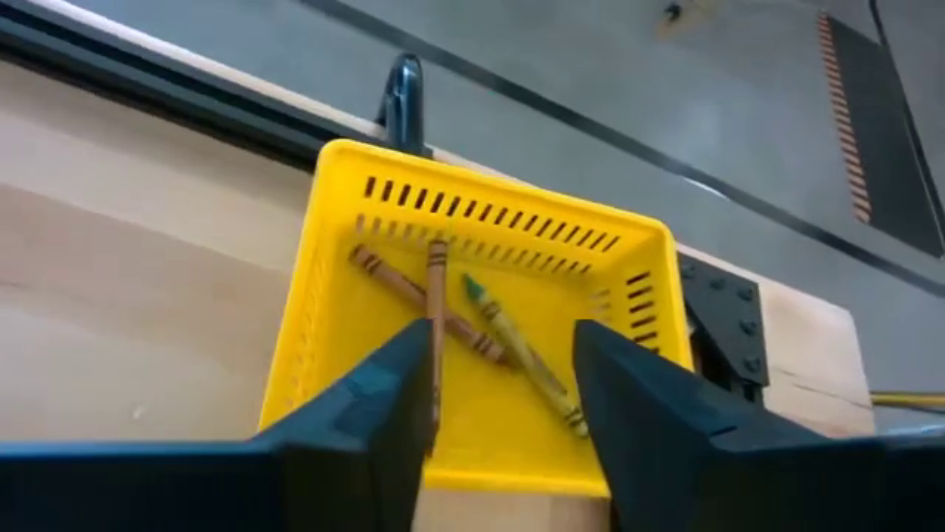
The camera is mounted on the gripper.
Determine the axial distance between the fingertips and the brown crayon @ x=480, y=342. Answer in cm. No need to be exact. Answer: Approximately 10 cm.
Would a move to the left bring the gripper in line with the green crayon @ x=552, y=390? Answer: No.
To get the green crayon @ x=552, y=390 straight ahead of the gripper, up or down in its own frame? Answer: Down.
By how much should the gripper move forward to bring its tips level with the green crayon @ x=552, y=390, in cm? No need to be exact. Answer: Approximately 9 cm.
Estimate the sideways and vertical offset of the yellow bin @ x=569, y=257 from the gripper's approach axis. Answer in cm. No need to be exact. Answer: 4 cm right, then 2 cm down.
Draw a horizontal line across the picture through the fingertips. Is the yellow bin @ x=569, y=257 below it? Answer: No.
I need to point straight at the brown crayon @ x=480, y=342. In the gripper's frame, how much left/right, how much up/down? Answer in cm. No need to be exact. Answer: 1 cm left, then 6 cm down.
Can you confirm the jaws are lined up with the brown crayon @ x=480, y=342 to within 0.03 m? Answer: No.
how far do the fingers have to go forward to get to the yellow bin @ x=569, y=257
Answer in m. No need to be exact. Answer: Approximately 0.12 m.
